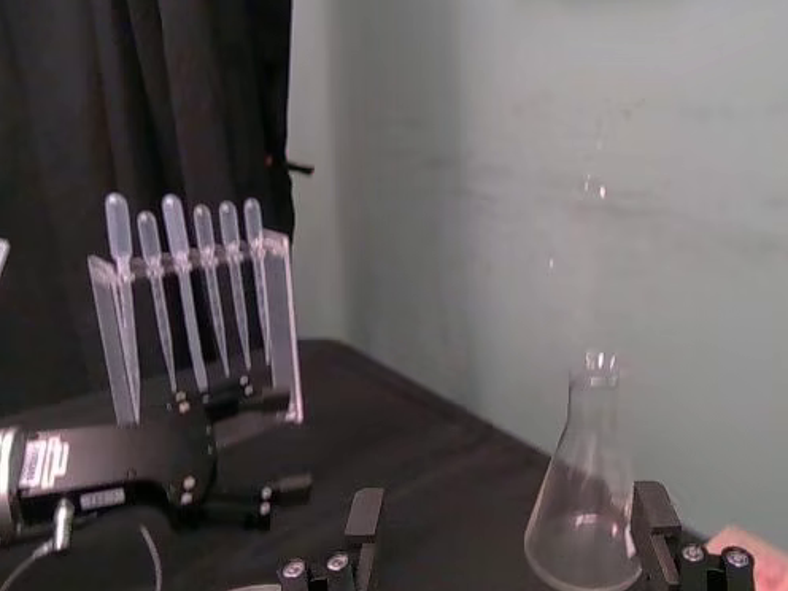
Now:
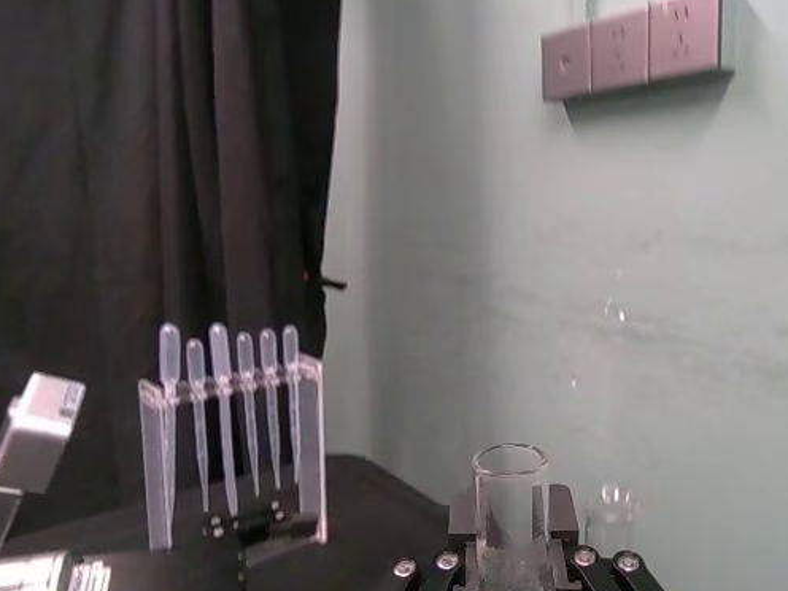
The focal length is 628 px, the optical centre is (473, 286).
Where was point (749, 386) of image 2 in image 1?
[731, 259]
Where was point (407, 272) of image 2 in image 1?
[376, 154]
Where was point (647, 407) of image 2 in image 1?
[626, 284]
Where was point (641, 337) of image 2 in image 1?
[621, 213]
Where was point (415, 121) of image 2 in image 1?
out of view
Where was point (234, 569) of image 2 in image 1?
[202, 443]
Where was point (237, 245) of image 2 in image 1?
[190, 122]
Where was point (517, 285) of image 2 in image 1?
[492, 163]
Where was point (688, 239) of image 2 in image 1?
[675, 105]
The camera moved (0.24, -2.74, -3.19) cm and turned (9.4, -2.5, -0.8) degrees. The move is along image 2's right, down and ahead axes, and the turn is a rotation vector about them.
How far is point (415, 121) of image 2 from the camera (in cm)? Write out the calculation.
In image 1: out of view, so can't triangulate
Depth by eye ~ 118.4 cm
